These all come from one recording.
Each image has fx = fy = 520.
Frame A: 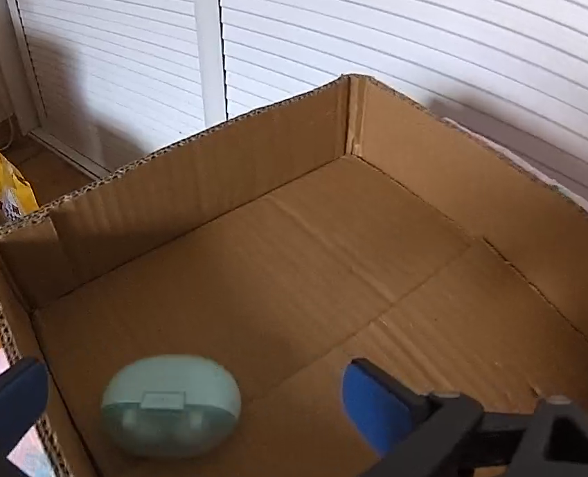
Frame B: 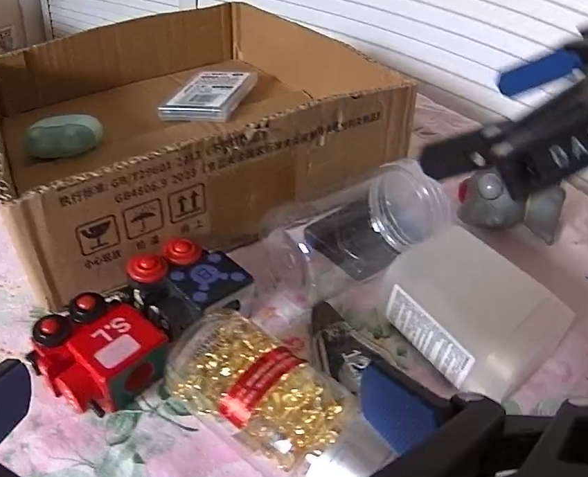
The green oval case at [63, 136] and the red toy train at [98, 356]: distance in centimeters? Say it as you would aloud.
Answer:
Nineteen centimetres
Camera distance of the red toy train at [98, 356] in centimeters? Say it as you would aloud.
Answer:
Twenty centimetres
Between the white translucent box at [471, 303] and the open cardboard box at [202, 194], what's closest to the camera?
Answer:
The white translucent box
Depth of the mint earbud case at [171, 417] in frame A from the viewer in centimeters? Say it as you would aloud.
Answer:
Twenty centimetres
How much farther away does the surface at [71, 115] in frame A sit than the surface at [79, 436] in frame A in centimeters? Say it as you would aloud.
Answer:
One hundred centimetres
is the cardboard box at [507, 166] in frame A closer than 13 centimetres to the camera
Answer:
No
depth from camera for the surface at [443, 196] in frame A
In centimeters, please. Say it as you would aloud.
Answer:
Thirty-one centimetres
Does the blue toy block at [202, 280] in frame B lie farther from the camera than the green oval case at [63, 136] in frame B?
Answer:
No
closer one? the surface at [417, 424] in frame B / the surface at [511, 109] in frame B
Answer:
The surface at [417, 424] in frame B
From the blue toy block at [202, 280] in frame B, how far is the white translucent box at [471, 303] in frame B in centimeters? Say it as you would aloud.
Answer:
Twelve centimetres
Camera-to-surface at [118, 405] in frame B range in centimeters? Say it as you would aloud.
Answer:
Twenty-one centimetres
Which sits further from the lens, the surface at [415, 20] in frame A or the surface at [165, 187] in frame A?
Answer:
The surface at [415, 20] in frame A
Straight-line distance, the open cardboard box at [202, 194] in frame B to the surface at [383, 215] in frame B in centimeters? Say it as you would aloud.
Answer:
Ten centimetres
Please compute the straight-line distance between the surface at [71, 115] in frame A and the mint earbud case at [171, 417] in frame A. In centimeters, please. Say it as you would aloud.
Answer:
One hundred nineteen centimetres
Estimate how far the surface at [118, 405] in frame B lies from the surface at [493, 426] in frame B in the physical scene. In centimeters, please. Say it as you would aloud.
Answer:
Seventeen centimetres
